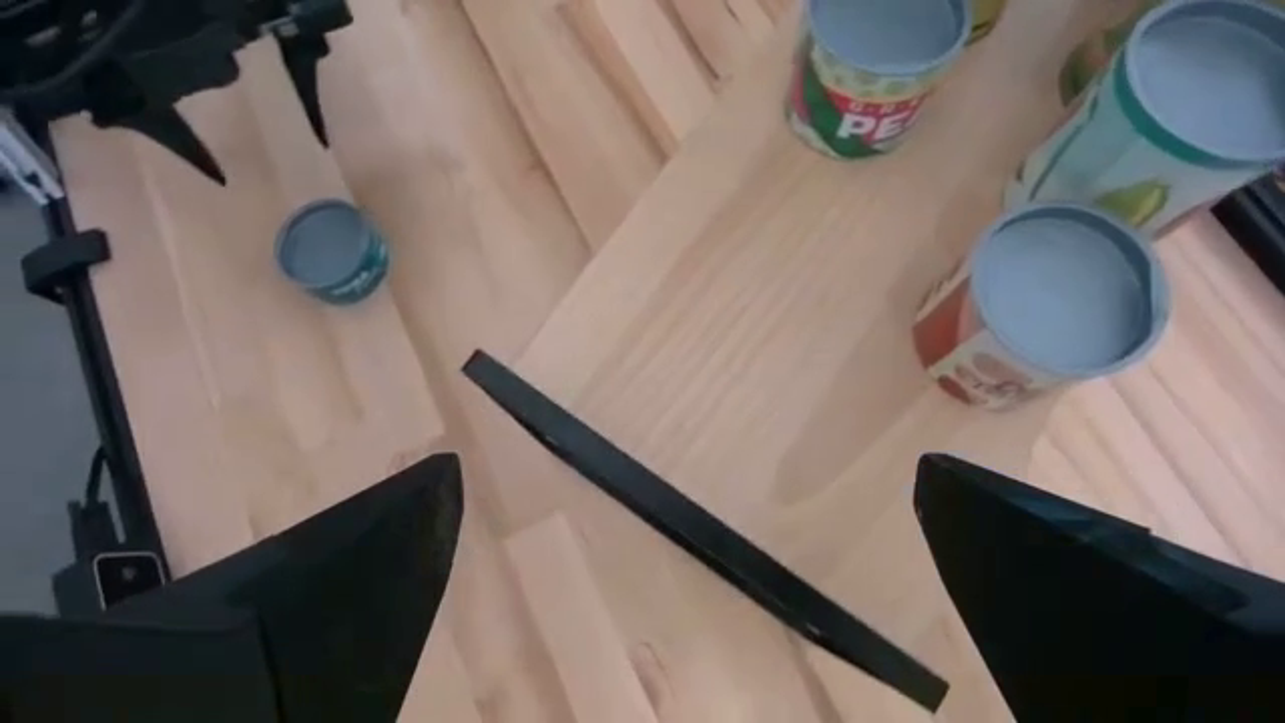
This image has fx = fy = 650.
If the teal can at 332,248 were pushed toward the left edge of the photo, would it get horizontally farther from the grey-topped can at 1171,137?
yes
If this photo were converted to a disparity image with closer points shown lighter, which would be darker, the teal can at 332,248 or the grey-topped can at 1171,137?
the teal can
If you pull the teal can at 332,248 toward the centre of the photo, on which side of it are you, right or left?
right
